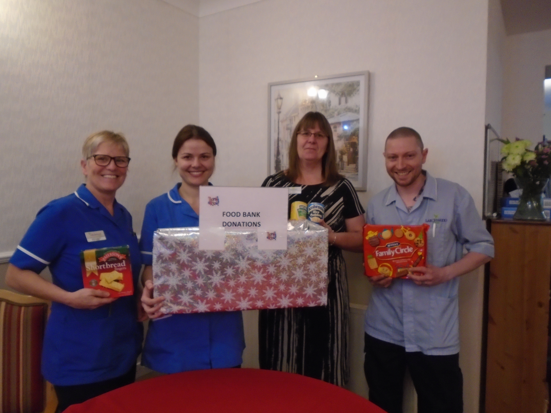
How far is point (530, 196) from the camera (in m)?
2.119
